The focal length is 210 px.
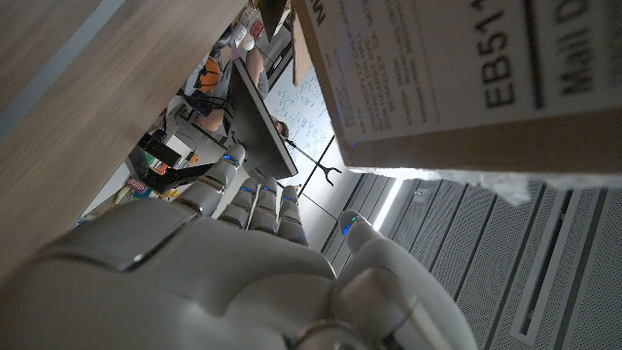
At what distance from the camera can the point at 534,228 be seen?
1118mm

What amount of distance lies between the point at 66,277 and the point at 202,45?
0.480m

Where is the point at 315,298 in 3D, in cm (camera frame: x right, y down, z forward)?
(0.2, 3.0, 5.8)

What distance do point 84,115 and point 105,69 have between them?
5.8cm

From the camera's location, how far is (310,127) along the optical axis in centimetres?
217.9

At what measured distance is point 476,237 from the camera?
51.73 inches

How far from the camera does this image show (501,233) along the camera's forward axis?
1.220 m

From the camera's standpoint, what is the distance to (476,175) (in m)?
0.064

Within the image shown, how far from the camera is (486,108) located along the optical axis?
0.056m

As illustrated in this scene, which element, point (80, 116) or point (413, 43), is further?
point (80, 116)

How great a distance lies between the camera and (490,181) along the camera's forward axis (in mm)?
62

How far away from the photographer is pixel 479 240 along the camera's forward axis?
1294 mm

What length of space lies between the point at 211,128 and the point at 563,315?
6.567ft

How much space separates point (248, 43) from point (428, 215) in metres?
1.611

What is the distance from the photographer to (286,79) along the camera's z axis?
2068mm

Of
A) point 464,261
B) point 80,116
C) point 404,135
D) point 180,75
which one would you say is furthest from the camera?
point 464,261

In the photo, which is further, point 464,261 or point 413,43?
point 464,261

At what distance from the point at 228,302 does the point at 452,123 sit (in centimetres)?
7.8

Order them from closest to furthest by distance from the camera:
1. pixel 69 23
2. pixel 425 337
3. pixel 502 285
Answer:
pixel 425 337 < pixel 69 23 < pixel 502 285

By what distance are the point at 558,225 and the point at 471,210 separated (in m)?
0.396

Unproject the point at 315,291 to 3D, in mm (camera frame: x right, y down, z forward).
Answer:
(2, 29, 60)

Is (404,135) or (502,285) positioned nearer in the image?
(404,135)

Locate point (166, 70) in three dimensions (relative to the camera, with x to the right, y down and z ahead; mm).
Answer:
(-231, -167, 356)
